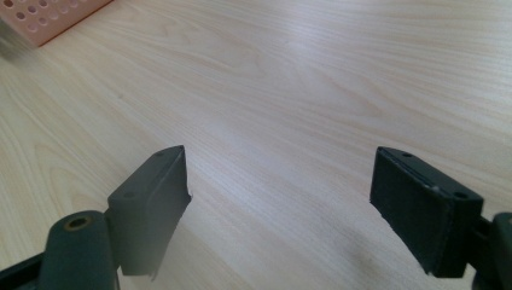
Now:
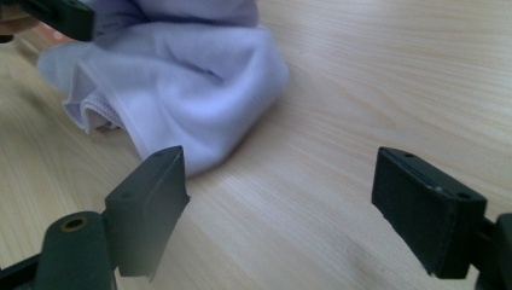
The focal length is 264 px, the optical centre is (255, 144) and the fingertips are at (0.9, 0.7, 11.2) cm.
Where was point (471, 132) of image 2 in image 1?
[457, 118]
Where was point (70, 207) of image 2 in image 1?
[48, 206]
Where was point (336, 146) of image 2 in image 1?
[322, 136]
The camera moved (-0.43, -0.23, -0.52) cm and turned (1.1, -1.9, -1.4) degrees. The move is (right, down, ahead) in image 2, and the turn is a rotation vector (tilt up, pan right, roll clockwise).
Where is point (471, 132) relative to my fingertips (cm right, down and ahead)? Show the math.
In image 1: (457, 118)
Lens distortion: small
Without the rotation = (457, 118) rotated by (-1.1, 1.9, 1.4) degrees = (471, 128)
Parallax in y = 128 - 132 = -4 px, too small to triangulate
Depth by eye ≈ 16.2 cm
Right of the camera ≈ 13.4 cm
Down from the camera ≈ -0.8 cm
Offset = (right, down, depth) - fingertips = (13.4, -0.8, 16.2) - (0.9, 0.7, 11.2) = (12.5, -1.5, 5.0) cm
Between the fingers? no
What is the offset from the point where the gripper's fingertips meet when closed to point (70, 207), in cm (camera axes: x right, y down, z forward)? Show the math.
In image 1: (48, 206)
Lens distortion: small
Without the rotation = (48, 206) rotated by (-1.1, 1.9, 1.4) degrees = (59, 205)
Parallax in x = 59 - 70 = -11 px
Pixels from centre = 59 - 255 = -196 px
Depth = (focal length · move right - pixels from centre · move ahead) / parallax = (264 · (-0.43) - (-196) · (-0.52)) / (-11) = (-113.52 - 101.92) / (-11) = -215.44 / (-11) = 19.6 cm
Right of the camera ≈ -13.9 cm
Down from the camera ≈ 4.7 cm
Offset = (right, down, depth) - fingertips = (-13.9, 4.7, 19.6) - (0.9, 0.7, 11.2) = (-14.8, 4.0, 8.4) cm
Between the fingers? no
